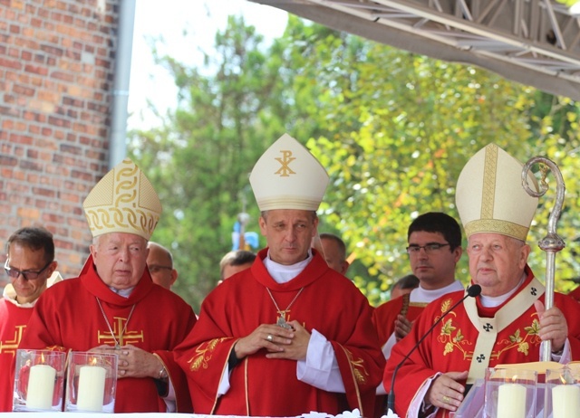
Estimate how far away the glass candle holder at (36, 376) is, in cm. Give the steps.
Opposite edges: (39, 349), (39, 411)
Physical size: about 26.7 cm
Size in pixels = 411 - 349 = 62 px
Focal length: about 1560 px
Depth = focal length * physical size / size in pixels = 1560 * 26.7 / 62 = 671.8 cm
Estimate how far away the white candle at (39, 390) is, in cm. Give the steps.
Opposite edges: (43, 364), (38, 409)
Physical size: about 19.3 cm
Size in pixels = sqrt((43 - 38)^2 + (409 - 364)^2) = 45 px
Depth = focal length * physical size / size in pixels = 1560 * 19.3 / 45 = 669.1 cm
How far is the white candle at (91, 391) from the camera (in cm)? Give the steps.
Opposite edges: (93, 365), (89, 411)
Physical size: about 19.5 cm
Size in pixels = sqrt((93 - 89)^2 + (411 - 365)^2) = 46 px
Depth = focal length * physical size / size in pixels = 1560 * 19.5 / 46 = 661.3 cm
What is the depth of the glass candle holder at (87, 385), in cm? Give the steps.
Opposite edges: (89, 352), (89, 412)
Physical size: about 25.9 cm
Size in pixels = 412 - 352 = 60 px
Depth = focal length * physical size / size in pixels = 1560 * 25.9 / 60 = 673.4 cm
